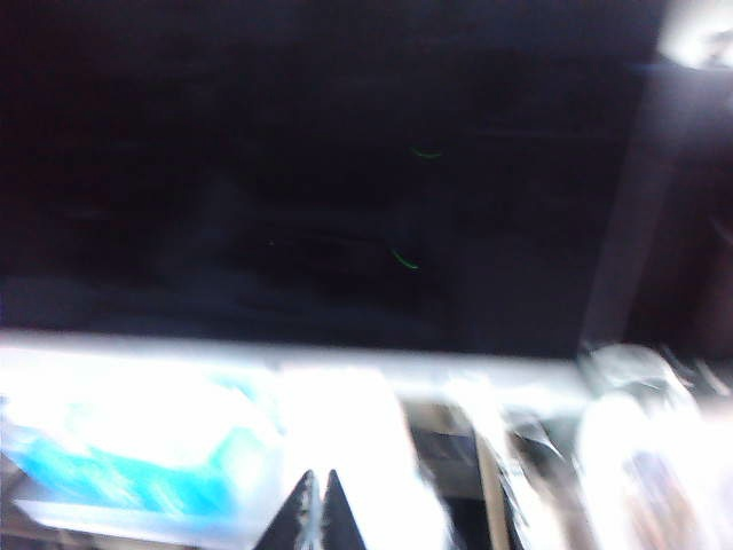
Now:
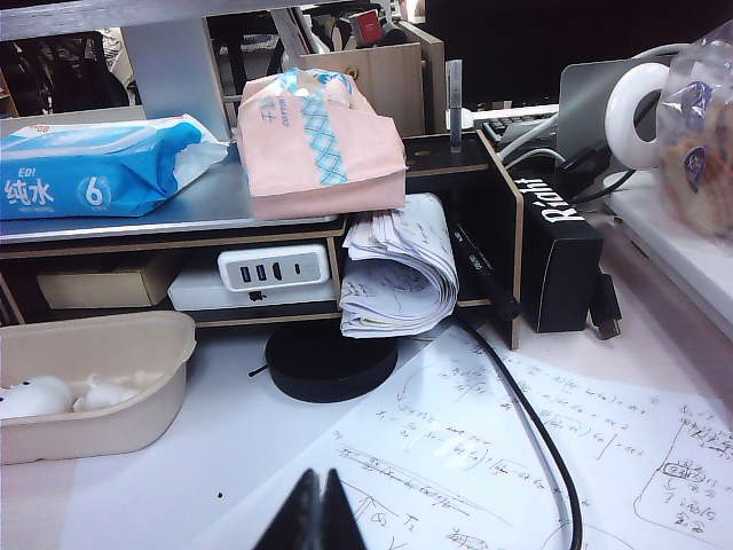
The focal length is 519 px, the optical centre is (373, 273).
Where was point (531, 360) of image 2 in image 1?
out of view
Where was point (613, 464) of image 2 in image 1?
out of view
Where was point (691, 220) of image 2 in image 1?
out of view
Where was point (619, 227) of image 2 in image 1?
hidden
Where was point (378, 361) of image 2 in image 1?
out of view
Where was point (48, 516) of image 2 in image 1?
out of view
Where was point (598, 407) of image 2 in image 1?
out of view
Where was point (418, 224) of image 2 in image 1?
out of view
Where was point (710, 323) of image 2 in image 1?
out of view
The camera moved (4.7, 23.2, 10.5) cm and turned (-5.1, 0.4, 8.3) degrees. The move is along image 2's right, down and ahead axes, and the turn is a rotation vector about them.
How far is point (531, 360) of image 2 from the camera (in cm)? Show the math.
In image 1: out of view, so can't triangulate
Depth ≈ 38.3 cm
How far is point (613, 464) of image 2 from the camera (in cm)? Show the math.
In image 1: out of view, so can't triangulate
Depth ≈ 29.4 cm
